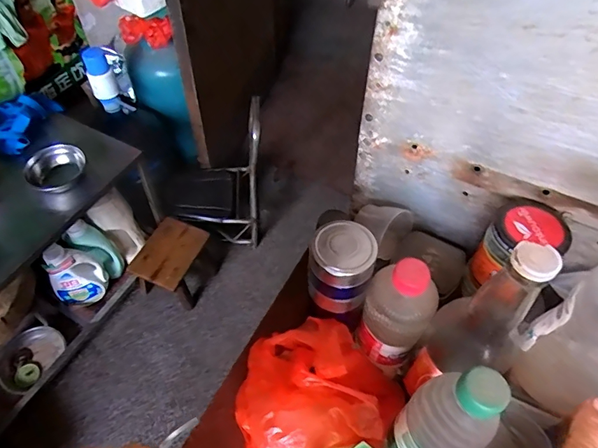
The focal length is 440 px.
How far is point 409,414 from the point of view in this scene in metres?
0.40

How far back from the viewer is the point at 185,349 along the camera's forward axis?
138.7cm

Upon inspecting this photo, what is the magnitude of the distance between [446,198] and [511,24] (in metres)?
0.20

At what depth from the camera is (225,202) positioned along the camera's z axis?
1509 millimetres

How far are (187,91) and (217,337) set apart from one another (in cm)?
82.4

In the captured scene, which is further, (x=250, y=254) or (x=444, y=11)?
(x=250, y=254)

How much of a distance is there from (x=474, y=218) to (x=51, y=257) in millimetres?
1186

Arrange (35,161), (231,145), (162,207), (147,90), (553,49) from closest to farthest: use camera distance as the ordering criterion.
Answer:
(553,49) < (35,161) < (162,207) < (147,90) < (231,145)

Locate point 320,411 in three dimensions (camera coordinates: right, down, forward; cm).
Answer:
(2.0, 18.3, 43.5)

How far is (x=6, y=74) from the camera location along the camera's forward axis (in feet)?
4.12

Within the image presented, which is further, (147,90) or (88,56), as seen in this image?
(147,90)

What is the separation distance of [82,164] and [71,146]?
0.06 metres

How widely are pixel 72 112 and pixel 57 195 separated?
0.40 meters

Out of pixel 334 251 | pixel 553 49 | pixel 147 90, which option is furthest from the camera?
pixel 147 90

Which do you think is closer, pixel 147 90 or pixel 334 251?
pixel 334 251

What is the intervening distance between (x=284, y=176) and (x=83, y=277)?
886 millimetres

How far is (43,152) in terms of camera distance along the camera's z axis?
110.8 centimetres

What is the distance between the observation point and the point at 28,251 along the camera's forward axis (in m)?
0.97

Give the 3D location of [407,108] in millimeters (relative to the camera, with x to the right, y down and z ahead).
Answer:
(106, -114, 447)

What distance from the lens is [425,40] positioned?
0.39 metres

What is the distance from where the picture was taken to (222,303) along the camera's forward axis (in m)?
1.48

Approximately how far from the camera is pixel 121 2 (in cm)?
130.3

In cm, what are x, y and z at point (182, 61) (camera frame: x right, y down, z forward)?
(-38.5, -53.6, 143.3)
